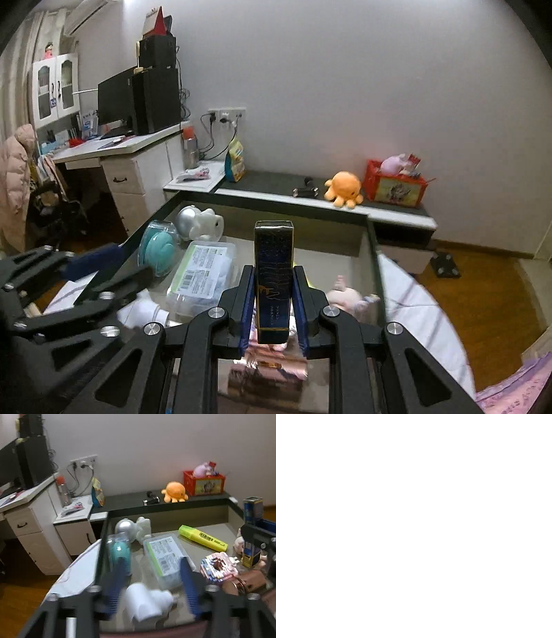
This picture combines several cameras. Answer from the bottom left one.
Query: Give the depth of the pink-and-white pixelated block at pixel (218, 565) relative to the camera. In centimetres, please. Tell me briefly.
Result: 18.3 centimeters.
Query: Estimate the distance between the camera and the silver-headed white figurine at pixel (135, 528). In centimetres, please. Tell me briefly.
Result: Approximately 25.8 centimeters.
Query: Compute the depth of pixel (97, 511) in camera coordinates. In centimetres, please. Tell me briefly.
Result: Roughly 106.2 centimeters from the viewpoint.
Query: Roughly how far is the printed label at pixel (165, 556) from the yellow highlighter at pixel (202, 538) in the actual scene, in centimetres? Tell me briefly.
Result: 9.1 centimeters
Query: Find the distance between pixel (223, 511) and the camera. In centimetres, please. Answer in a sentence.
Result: It's roughly 29.5 centimeters from the lens.
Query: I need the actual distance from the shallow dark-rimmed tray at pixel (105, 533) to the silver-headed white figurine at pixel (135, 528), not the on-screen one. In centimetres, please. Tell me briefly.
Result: Roughly 5.3 centimeters.
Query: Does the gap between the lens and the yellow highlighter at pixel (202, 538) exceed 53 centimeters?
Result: No.
